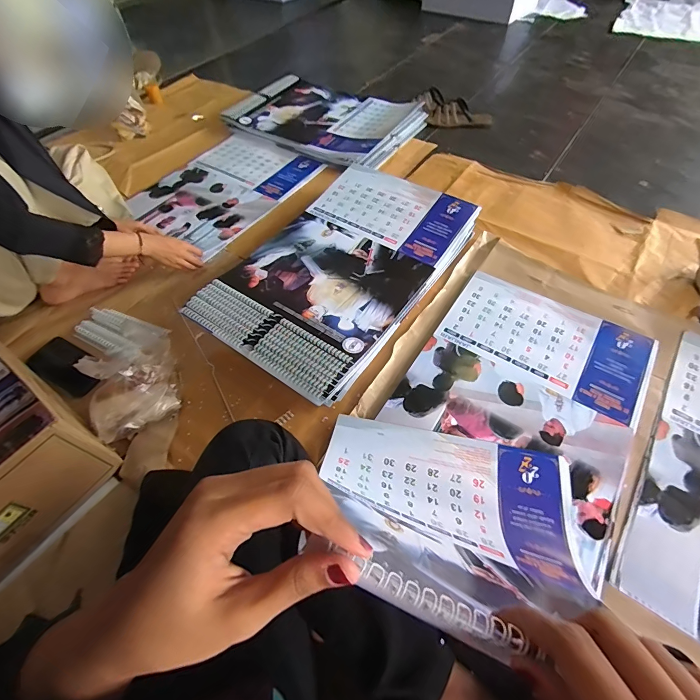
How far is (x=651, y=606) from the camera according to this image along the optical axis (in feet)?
1.669

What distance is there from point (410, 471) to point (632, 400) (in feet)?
1.390

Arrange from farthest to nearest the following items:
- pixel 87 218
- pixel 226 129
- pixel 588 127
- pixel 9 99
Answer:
pixel 226 129
pixel 588 127
pixel 9 99
pixel 87 218

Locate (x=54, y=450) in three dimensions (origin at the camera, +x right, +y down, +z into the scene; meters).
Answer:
(-0.408, 0.138, 0.521)

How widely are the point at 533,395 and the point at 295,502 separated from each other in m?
0.626

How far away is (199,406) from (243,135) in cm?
99.4

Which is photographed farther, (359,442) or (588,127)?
(588,127)

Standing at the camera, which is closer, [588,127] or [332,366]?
[332,366]

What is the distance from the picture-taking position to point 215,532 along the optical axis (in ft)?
0.539

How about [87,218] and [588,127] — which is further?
[588,127]

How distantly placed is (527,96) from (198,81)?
127.5 cm

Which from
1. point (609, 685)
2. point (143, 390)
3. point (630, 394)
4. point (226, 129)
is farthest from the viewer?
point (226, 129)

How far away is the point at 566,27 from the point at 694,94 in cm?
77.8

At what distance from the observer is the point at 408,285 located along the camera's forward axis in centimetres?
79.0

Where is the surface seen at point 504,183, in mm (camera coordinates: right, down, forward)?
(439, -474, 1071)

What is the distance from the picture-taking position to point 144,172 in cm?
117.4

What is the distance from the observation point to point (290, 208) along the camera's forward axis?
1048 mm

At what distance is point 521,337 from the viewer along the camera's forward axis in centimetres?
75.6

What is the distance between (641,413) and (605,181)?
29.14 inches

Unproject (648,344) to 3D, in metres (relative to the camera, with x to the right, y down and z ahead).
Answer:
(0.581, -0.010, 0.734)

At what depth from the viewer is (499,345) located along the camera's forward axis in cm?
74.8

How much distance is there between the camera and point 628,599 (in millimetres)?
512

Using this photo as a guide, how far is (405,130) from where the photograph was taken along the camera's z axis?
1.200 m
